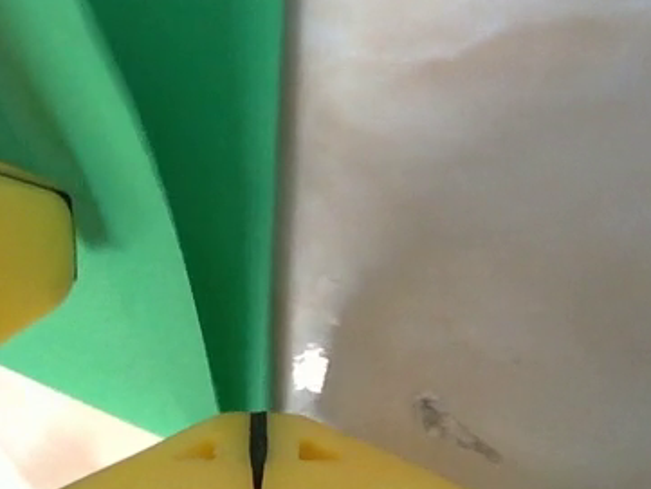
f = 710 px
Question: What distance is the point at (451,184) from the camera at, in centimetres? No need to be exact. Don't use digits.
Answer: nine centimetres

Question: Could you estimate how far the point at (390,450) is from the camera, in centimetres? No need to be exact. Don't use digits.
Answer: ten centimetres

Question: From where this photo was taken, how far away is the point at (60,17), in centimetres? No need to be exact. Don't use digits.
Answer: ten centimetres

